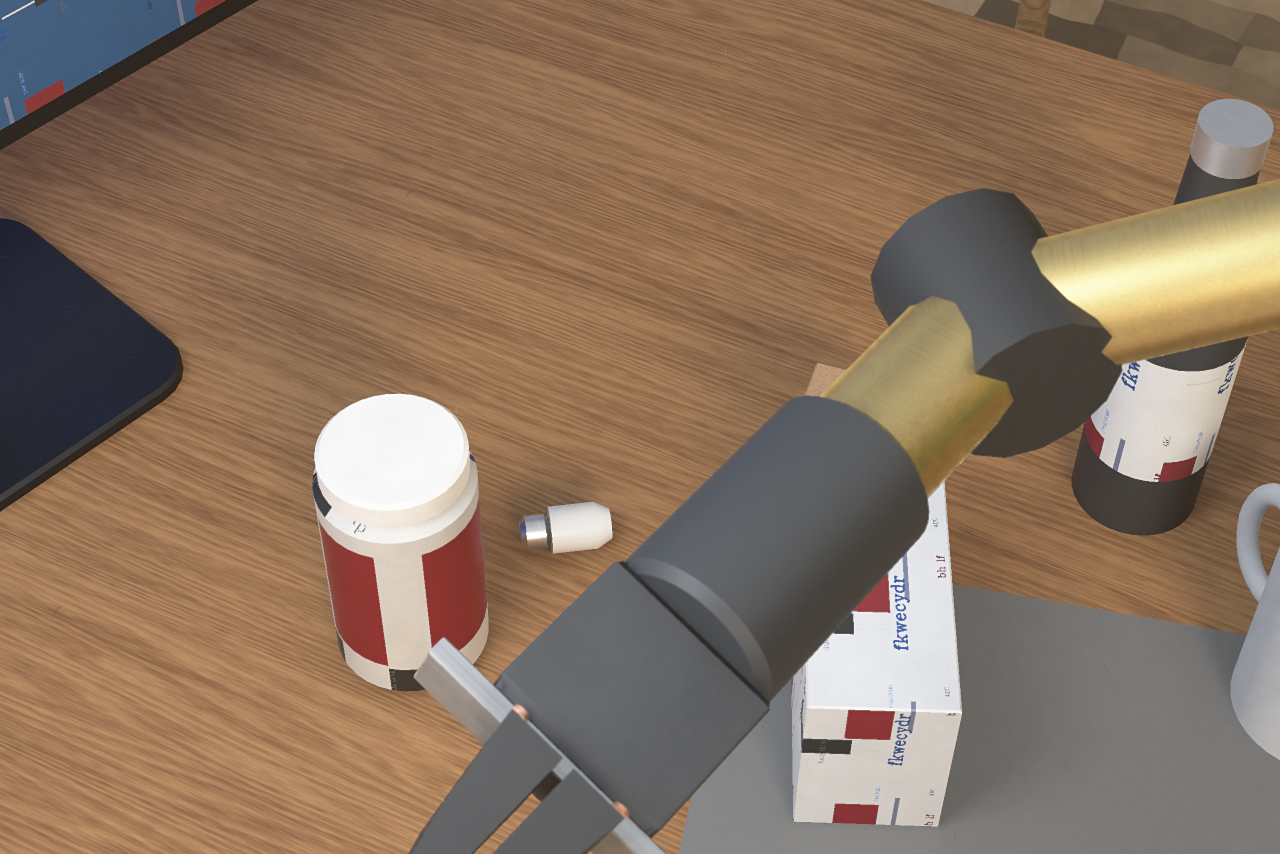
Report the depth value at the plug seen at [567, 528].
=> 100.7 centimeters
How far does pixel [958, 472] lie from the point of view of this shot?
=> 105.8 centimeters
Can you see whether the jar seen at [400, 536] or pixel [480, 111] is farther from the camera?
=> pixel [480, 111]
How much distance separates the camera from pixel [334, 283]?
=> 114.0 centimeters
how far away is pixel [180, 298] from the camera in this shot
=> 113.1 centimeters
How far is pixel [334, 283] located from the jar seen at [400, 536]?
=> 28.9 centimeters
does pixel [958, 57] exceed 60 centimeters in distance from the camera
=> yes
